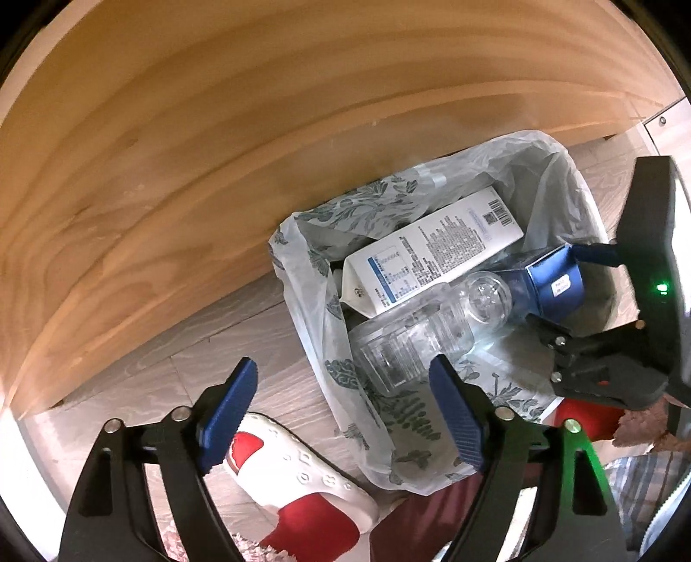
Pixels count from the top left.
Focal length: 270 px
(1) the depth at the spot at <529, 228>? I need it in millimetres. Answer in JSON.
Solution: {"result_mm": 225}
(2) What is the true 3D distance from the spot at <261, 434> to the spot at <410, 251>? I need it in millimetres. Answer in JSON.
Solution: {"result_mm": 298}
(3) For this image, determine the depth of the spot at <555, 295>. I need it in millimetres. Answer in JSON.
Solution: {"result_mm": 173}
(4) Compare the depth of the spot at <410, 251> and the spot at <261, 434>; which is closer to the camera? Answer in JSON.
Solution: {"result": "spot at <410, 251>"}
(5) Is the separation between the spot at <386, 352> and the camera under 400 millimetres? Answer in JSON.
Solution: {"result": true}
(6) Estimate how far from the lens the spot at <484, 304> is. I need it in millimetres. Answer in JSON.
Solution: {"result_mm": 227}
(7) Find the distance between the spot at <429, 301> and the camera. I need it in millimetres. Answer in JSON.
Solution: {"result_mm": 235}
